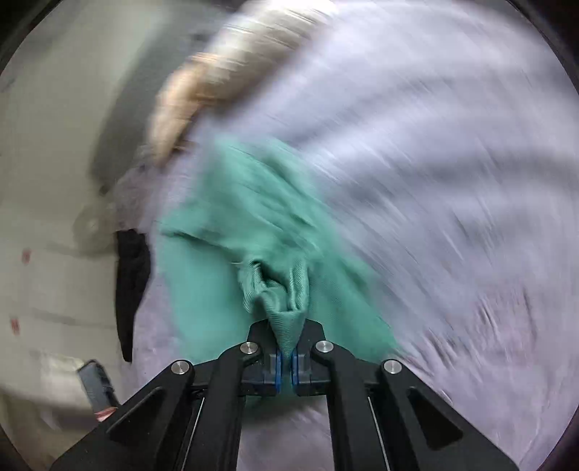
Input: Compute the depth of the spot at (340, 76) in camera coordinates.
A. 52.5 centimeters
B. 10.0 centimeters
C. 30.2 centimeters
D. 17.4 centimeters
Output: D. 17.4 centimeters
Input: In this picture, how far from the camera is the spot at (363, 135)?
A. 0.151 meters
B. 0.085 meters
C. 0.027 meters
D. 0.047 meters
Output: A. 0.151 meters
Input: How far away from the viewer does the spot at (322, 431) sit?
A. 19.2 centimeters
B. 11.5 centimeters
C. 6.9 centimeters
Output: B. 11.5 centimeters
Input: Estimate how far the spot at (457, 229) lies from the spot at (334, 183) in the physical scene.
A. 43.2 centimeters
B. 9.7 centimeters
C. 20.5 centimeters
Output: B. 9.7 centimeters
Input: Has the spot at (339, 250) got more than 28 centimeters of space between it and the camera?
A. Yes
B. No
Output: B. No
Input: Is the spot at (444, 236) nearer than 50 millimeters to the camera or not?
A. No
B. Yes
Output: A. No
